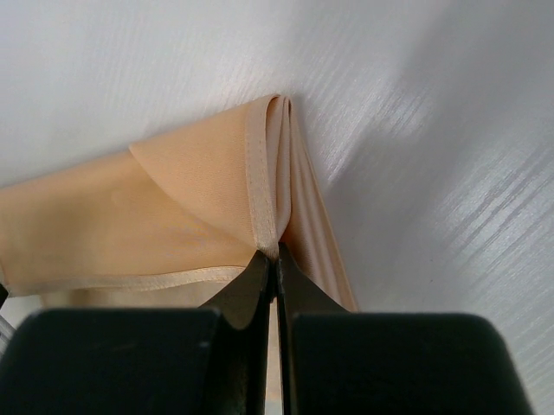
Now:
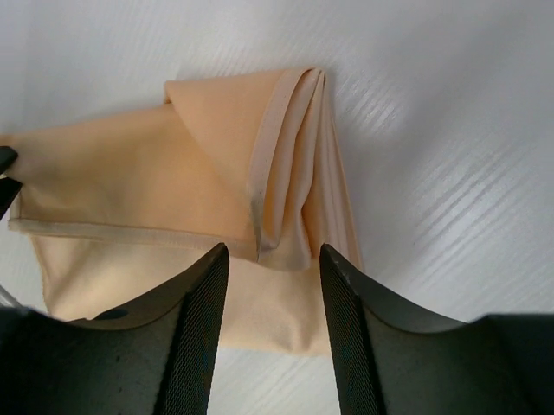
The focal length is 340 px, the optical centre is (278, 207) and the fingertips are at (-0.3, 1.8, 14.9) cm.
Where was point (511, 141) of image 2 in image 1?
[538, 156]
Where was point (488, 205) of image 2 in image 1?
[517, 234]
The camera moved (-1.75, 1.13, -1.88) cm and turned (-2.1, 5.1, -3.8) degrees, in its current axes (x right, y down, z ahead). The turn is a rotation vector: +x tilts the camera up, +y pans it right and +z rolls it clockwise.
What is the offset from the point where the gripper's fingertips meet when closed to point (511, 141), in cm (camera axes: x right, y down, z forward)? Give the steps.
In image 1: (538, 156)
Lens distortion: small
Corrected for the turn = (538, 156) rotated by (2.1, -5.1, 3.8) degrees = (497, 162)
Parallax in y = 162 - 141 = 21 px
Pixels from centre = 162 - 207 = -45 px
Depth = (focal length × move down - pixels from centre × move ahead) / parallax = (340 × 1.13 - (-45) × (-1.88)) / 21 = (384.2 - 84.6) / 21 = 299.6 / 21 = 14.3 cm
Right of the camera ≈ 10.0 cm
Down from the camera ≈ -2.8 cm
From the fingertips = (right, down, depth) - fingertips = (10.0, -2.8, 14.3) - (-0.3, 1.8, 14.9) = (10.3, -4.6, -0.6) cm
If I closed now, would that point be between the fingertips? no
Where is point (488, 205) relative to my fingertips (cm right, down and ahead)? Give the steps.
In image 1: (517, 234)
Lens distortion: small
Corrected for the turn = (517, 234) rotated by (2.1, -5.1, 3.8) degrees = (472, 234)
Parallax in y = 234 - 205 = 29 px
Pixels from centre = 234 - 207 = 27 px
Depth = (focal length × move down - pixels from centre × move ahead) / parallax = (340 × 1.13 - 27 × (-1.88)) / 29 = (384.2 - (-50.76)) / 29 = 434.96 / 29 = 15.0 cm
Right of the camera = (x - centre x) × depth / focal length = (488 - 278) × 15.0 / 340 = 9.3 cm
Down from the camera = (y - centre y) × depth / focal length = (205 - 207) × 15.0 / 340 = -0.1 cm
From the fingertips = (right, down, depth) - fingertips = (9.3, -0.1, 15.0) - (-0.3, 1.8, 14.9) = (9.6, -1.9, 0.1) cm
If I closed now, would that point be between the fingertips? no
